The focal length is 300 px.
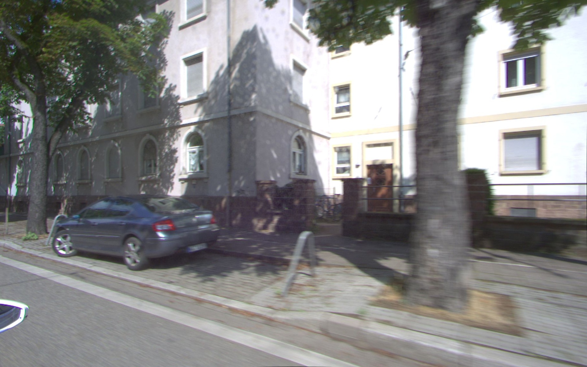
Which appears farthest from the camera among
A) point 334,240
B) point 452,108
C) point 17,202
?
point 17,202

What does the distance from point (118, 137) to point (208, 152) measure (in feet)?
21.4

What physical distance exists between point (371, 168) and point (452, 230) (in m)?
11.4

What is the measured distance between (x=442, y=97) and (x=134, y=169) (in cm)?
1435

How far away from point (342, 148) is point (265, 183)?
255 inches

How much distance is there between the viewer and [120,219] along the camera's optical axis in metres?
6.22

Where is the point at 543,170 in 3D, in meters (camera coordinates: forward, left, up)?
(11.02, -9.17, 0.67)

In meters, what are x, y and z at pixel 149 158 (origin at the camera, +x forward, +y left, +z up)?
(13.90, 6.71, 1.37)

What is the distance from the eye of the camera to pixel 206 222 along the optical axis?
6.61 meters

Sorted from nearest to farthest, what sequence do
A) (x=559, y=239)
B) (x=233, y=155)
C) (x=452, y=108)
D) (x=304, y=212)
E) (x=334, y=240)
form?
(x=452, y=108) → (x=559, y=239) → (x=334, y=240) → (x=304, y=212) → (x=233, y=155)

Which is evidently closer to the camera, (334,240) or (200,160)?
(334,240)

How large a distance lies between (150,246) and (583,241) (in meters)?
8.49

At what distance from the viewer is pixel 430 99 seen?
11.2ft

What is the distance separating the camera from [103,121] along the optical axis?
15858 mm

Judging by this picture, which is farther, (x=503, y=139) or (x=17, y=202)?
(x=17, y=202)

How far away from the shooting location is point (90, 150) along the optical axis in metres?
16.5

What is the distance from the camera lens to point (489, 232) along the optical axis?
6.80 metres

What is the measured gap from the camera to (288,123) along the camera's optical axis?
12050mm

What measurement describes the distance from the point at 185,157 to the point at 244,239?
5.62 metres

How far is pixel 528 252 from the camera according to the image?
643cm

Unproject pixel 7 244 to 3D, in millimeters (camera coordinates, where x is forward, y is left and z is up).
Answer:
(8762, 8355, -1566)

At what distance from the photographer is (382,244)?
766 cm
